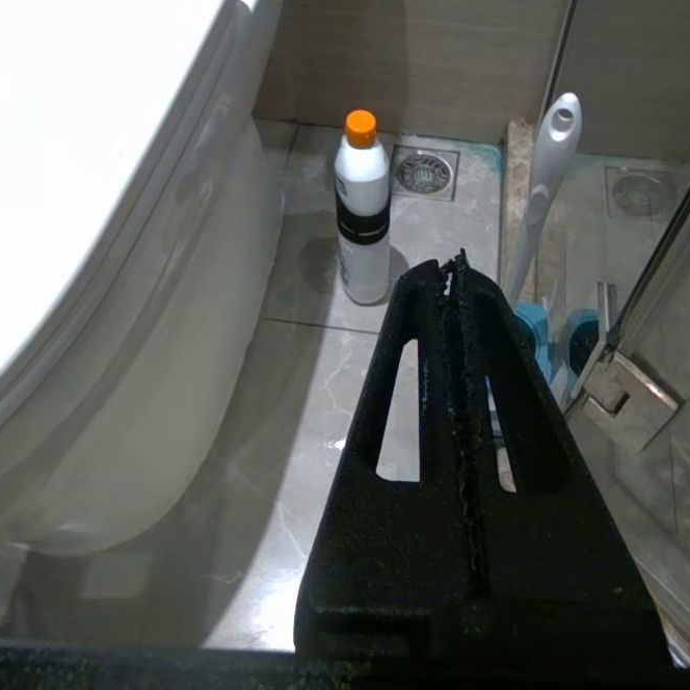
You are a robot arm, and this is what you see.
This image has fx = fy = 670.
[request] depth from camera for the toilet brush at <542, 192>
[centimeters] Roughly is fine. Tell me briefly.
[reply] Seen from the camera, the toilet brush at <542, 192> lies at a depth of 48 centimeters.
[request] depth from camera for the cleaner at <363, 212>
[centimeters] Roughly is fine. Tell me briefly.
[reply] Seen from the camera, the cleaner at <363, 212> lies at a depth of 75 centimeters.
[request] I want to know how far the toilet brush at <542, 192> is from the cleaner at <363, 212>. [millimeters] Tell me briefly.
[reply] The estimated distance from the cleaner at <363, 212> to the toilet brush at <542, 192> is 305 millimeters.
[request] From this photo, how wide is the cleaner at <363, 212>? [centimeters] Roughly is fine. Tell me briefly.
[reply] The span of the cleaner at <363, 212> from edge to edge is 6 centimeters.
